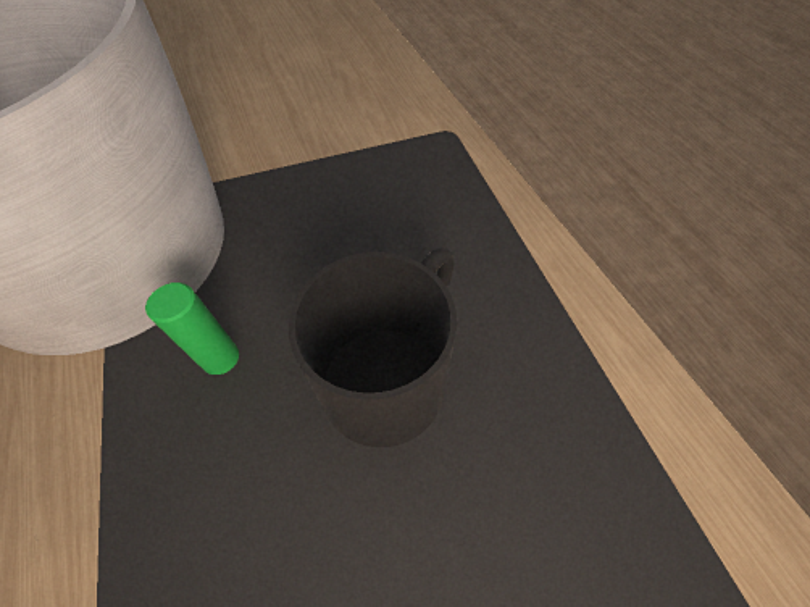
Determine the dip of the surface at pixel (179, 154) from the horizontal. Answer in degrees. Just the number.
85
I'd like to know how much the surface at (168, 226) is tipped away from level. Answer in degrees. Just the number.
84
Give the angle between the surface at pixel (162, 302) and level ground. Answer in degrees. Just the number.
0
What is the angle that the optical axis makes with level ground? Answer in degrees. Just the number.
59
